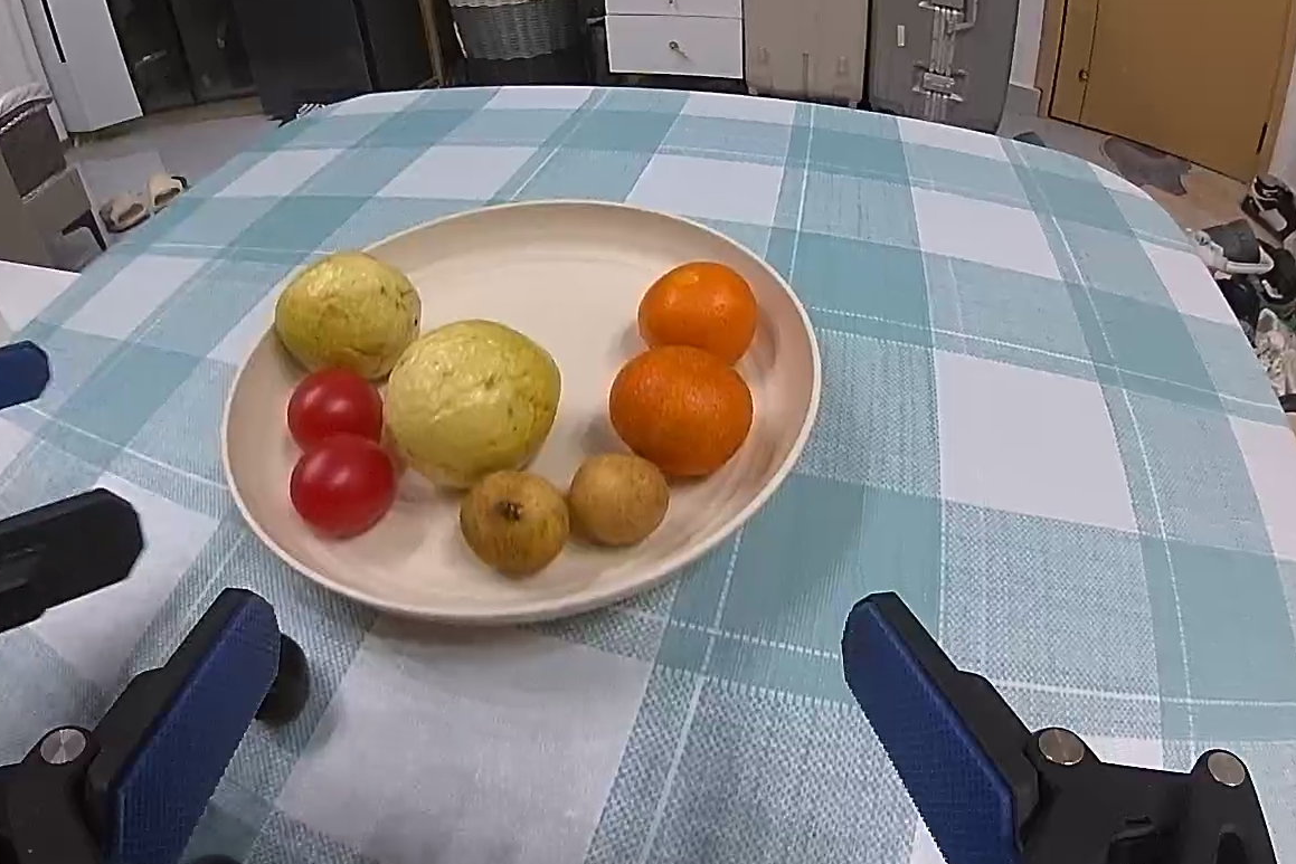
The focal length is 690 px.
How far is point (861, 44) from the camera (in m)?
1.473
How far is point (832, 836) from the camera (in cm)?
13.9
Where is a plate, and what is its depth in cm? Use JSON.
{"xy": [557, 271], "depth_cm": 31.6}
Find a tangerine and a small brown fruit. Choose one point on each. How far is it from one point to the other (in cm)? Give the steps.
Tangerine: at (681, 407), depth ≈ 20.4 cm
Small brown fruit: at (618, 497), depth ≈ 19.1 cm
Difference across the image ≈ 3.2 cm
Depth difference = 20.4 − 19.1 = 1.3 cm
Straight-line distance = √(difference across the image² + depth difference²) = √(3.2² + 1.3²) = 3.5 cm
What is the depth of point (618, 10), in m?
1.668
